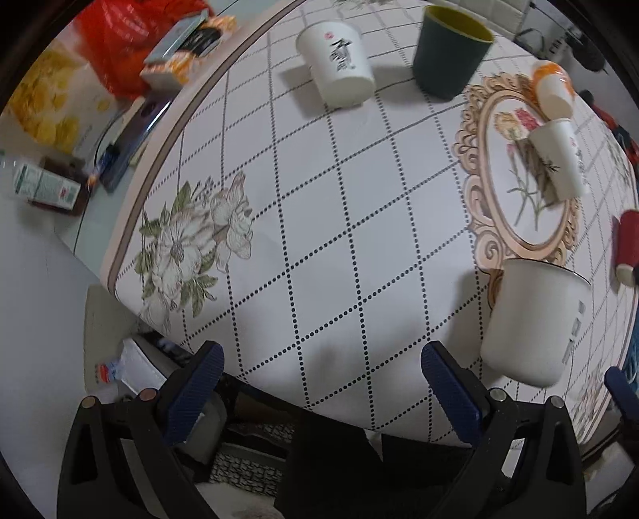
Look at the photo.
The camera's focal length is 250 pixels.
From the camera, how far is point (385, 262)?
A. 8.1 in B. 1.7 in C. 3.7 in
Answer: A
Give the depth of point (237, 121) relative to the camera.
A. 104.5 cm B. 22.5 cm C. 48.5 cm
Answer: B
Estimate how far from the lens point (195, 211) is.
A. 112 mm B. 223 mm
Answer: B
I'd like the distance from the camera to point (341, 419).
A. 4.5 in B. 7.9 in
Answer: B
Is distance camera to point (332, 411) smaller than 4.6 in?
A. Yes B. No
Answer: B
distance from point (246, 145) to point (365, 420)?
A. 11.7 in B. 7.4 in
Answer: A
